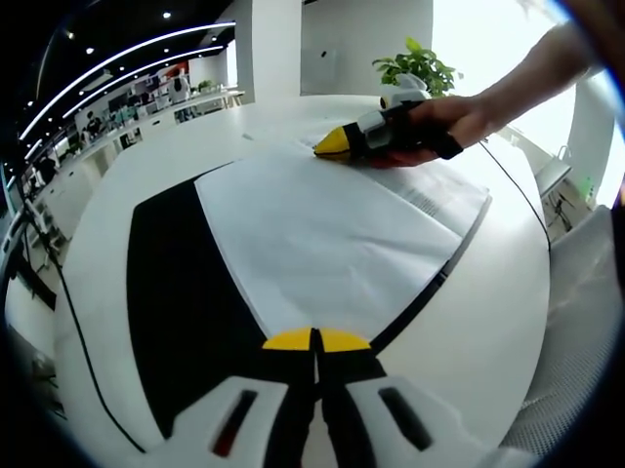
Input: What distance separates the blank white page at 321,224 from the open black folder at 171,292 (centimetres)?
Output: They're about 14.7 cm apart.
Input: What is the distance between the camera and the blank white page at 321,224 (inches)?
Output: Looks like 7.4 in.
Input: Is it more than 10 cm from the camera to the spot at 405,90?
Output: Yes
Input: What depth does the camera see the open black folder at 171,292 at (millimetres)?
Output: That's 134 mm.
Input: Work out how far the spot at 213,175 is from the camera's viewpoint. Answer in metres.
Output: It's 0.269 m away.
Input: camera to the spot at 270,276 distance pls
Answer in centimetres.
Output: Roughly 15.0 cm.
